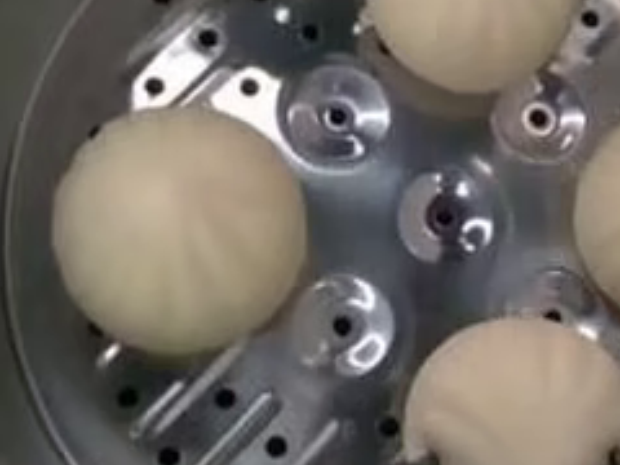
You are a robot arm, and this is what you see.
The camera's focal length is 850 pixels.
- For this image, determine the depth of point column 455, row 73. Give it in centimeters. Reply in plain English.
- The z-distance from the camera to point column 455, row 73 is 27.1 cm.
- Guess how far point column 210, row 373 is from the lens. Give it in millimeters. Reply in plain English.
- The estimated depth of point column 210, row 373 from the camera is 285 mm.
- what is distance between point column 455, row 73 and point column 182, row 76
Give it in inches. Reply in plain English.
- From point column 455, row 73 to point column 182, row 76 it is 3.9 in.
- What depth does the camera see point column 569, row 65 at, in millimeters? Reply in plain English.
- In camera coordinates, point column 569, row 65 has a depth of 303 mm.
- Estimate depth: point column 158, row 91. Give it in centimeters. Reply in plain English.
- Seen from the camera, point column 158, row 91 lies at a depth of 31.2 cm.
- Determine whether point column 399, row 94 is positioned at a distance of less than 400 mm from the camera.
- yes
